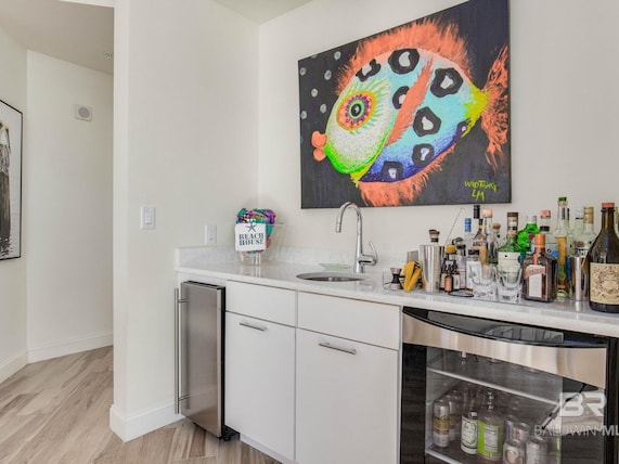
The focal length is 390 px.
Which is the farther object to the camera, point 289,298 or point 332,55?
point 332,55

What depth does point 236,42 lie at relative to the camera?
8.64 ft

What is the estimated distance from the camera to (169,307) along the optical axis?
225 centimetres

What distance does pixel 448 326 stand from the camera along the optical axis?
123cm

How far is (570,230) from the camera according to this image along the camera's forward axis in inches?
57.0

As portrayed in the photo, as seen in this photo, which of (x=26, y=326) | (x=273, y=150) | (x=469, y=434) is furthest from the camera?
(x=26, y=326)

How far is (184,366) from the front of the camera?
2.20m

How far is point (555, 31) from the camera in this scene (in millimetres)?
1565

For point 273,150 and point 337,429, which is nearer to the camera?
point 337,429

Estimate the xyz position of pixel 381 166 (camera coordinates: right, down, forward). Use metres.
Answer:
(0.39, -0.35, 2.10)

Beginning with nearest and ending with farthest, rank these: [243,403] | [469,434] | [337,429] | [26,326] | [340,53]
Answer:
1. [469,434]
2. [337,429]
3. [243,403]
4. [340,53]
5. [26,326]

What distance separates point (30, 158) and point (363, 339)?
3.13 meters

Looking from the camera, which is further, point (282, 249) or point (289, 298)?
point (282, 249)

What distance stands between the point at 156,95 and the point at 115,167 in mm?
457

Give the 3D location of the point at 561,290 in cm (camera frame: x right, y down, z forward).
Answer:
(84, 19, 128)

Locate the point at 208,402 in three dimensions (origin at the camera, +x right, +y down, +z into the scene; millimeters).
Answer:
(-521, 883, 2042)

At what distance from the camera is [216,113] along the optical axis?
2517 mm

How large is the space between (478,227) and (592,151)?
0.50 m

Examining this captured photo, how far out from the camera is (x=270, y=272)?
6.69ft

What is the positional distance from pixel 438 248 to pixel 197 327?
4.42 ft

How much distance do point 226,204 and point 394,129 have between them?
1.17m

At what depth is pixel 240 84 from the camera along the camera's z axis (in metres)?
2.66

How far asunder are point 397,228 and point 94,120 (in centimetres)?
298
